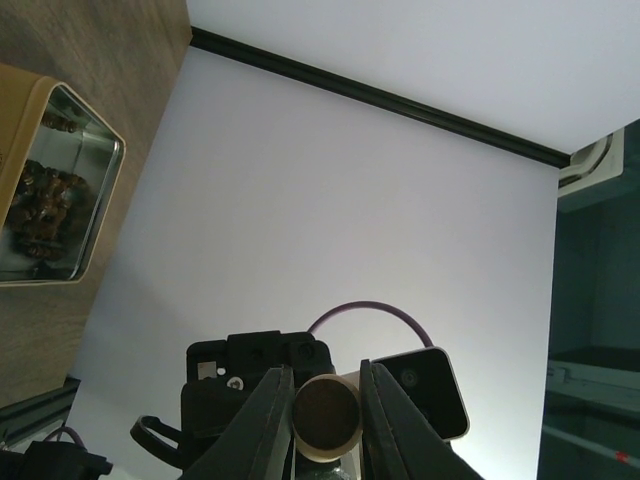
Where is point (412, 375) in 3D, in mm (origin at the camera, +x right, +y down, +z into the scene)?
(44, 66, 194)

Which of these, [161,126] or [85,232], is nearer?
[85,232]

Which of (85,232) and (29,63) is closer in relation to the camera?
(29,63)

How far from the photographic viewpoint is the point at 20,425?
0.531m

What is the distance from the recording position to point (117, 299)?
2.395ft

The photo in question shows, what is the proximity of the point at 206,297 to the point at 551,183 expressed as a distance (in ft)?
2.837

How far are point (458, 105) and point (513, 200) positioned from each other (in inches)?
10.40

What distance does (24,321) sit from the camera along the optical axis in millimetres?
474

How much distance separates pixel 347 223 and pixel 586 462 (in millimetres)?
2543

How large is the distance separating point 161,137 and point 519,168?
0.835 metres

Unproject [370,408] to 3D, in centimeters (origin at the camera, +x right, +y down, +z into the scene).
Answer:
(0.8, 2.9, 7.0)

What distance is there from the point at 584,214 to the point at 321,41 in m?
2.557

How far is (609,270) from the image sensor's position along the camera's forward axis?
2479mm

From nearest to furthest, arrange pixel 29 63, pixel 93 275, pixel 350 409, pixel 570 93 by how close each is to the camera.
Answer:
1. pixel 350 409
2. pixel 29 63
3. pixel 93 275
4. pixel 570 93

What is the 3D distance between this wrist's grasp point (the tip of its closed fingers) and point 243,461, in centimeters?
4.4

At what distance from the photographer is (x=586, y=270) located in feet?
8.365

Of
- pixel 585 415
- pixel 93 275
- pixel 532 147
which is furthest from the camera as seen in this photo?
pixel 585 415

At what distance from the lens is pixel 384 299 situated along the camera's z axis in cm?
83.8

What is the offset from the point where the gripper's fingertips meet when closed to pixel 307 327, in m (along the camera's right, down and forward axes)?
(-0.034, 0.136, 0.701)

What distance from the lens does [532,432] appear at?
2.761 ft

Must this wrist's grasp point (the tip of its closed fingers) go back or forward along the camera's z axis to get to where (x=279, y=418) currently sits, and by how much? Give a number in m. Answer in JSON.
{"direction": "back", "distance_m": 0.029}

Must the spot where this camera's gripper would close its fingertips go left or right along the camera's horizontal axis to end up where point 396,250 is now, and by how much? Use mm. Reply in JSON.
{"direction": "right", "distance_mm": 159}

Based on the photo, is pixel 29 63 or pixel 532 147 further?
pixel 532 147

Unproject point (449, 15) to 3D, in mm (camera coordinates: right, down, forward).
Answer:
(219, -397, 675)

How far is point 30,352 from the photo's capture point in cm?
51.0

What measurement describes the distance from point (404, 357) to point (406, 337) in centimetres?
66.2

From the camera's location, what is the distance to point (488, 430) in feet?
2.703
